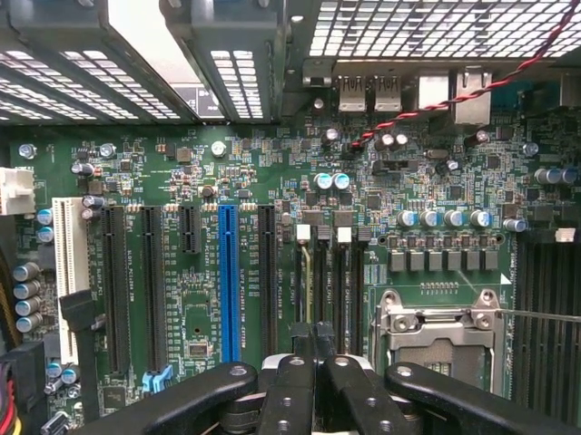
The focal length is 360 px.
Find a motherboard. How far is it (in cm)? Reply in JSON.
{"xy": [211, 237], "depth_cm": 19.6}
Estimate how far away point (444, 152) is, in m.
0.195
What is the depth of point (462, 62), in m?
0.158
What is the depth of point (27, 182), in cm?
18.5
